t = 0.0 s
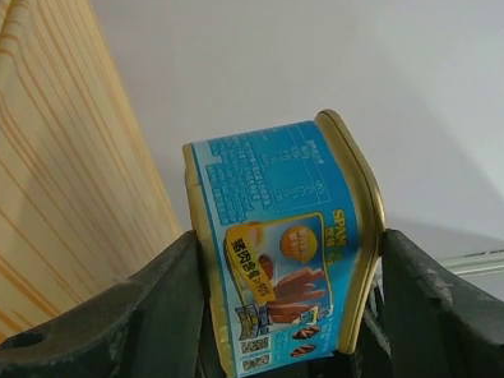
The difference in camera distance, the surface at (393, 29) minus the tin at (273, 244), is 12.6in.
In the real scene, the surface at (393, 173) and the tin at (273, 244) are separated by 21.2in, point to point.
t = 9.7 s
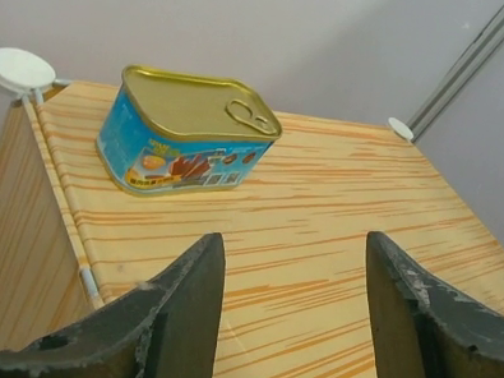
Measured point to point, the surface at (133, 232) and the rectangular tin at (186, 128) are 2.3in apart.
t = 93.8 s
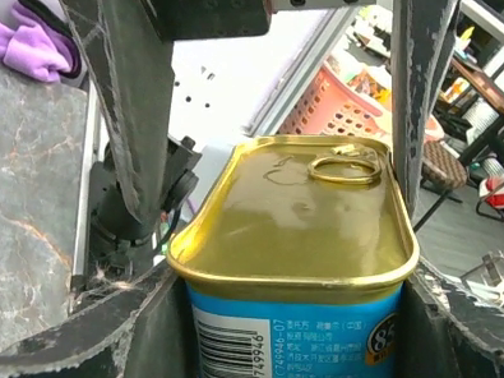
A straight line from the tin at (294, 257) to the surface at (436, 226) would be 120.2in long.
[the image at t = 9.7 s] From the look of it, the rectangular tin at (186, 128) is 10.2in from the camera.
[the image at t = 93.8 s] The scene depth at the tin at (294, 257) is 4.2in.
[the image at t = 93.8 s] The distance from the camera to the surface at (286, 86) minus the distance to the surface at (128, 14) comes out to 26.6in.
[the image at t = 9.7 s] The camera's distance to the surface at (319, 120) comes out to 18.5in.
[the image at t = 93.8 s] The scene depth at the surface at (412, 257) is 4.1in.
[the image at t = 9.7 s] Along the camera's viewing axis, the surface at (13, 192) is 12.2in out.
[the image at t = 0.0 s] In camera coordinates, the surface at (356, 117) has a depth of 21.5in.
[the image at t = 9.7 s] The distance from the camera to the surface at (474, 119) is 32.3in.
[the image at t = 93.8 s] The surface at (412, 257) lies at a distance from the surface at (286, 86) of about 29.6in.
